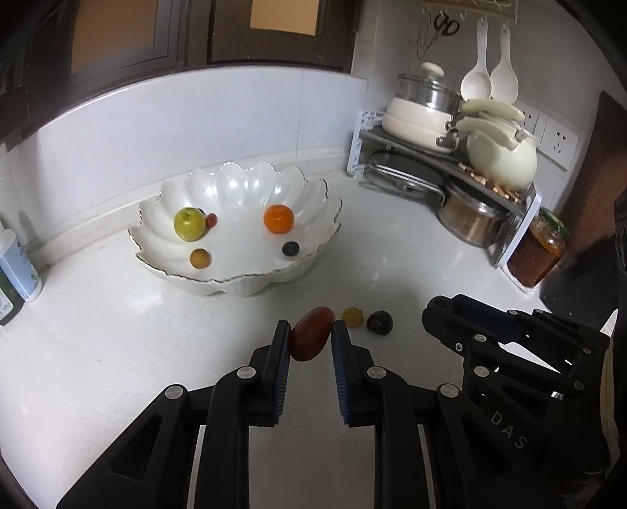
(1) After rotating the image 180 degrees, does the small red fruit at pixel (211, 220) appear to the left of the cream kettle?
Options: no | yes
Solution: no
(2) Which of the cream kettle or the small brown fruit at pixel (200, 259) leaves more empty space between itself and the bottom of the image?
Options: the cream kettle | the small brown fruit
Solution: the cream kettle
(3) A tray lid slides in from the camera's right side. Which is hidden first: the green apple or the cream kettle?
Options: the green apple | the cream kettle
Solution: the cream kettle
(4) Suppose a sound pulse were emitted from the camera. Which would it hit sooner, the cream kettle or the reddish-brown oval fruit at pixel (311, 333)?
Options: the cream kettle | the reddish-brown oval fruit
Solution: the reddish-brown oval fruit
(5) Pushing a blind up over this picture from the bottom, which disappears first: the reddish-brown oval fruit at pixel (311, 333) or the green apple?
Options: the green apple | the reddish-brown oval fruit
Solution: the reddish-brown oval fruit
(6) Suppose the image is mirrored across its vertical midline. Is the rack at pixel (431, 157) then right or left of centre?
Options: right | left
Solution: left
